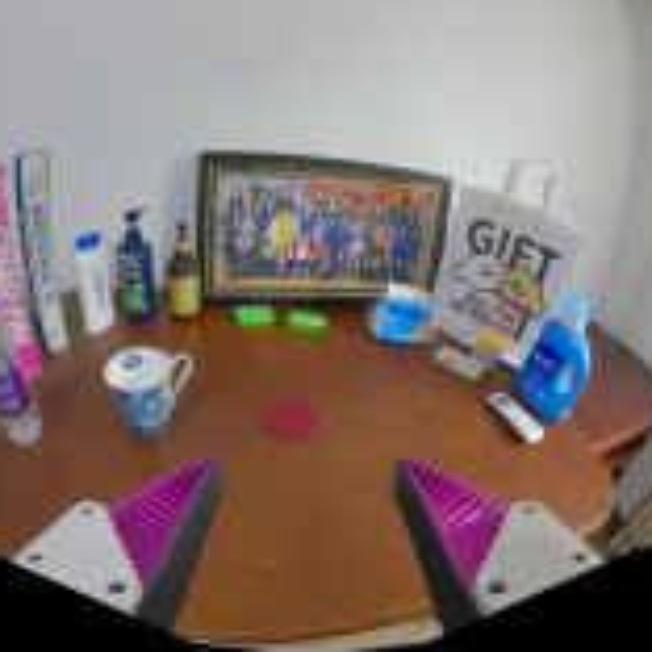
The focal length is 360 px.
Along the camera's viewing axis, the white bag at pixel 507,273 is 27.6 inches out.
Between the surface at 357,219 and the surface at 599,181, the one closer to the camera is the surface at 357,219.
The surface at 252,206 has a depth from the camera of 30.0 inches.
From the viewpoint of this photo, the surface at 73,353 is 22.8 inches away.
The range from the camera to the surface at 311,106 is 28.4 inches.
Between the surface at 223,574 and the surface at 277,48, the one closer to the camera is the surface at 223,574.
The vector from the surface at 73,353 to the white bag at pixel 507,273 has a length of 35.3 inches.
